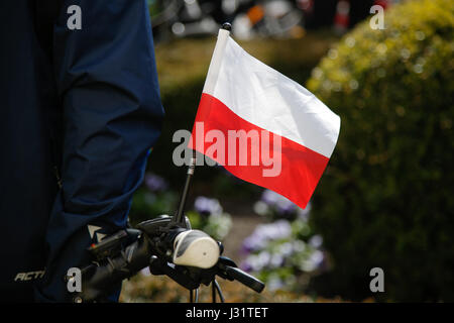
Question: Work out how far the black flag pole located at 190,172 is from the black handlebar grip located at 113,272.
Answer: About 6.2 in

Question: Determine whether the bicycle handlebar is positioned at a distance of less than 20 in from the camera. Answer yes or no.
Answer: No

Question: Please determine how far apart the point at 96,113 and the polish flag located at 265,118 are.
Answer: About 8.8 in

